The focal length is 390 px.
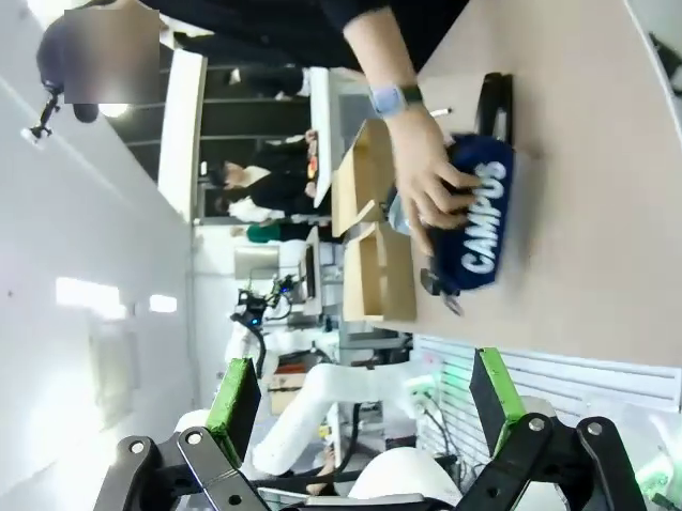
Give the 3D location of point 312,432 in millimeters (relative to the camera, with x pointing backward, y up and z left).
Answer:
(-1040, -506, 83)

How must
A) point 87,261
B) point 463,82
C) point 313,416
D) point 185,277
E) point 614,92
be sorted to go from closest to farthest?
point 614,92
point 463,82
point 313,416
point 87,261
point 185,277

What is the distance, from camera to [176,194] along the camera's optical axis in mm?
5500

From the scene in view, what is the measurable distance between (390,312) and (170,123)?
19.127 ft

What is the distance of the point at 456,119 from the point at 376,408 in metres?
2.43

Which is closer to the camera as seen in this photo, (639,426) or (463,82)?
(639,426)

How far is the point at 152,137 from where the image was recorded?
5421mm

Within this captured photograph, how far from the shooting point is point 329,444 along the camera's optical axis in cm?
265.6

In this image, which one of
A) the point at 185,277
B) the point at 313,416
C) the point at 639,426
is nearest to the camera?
the point at 639,426

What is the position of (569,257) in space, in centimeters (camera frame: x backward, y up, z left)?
(-41.9, -0.1, -27.6)

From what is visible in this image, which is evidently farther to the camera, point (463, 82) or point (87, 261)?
point (87, 261)

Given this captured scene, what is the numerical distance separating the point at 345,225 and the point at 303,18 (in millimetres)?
666

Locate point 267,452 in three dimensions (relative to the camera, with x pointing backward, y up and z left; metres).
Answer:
(-0.961, -0.537, 0.202)

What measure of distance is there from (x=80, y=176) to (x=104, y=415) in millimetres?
1791

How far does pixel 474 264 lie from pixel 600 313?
0.605 ft

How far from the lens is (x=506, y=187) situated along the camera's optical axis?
463 mm

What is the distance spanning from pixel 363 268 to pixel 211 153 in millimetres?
5408

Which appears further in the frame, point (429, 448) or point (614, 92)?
point (429, 448)

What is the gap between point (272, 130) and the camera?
606.4 cm

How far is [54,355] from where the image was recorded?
188.3 cm

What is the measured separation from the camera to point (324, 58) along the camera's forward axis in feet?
2.68

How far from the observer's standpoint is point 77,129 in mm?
2265

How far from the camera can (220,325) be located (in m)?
5.66
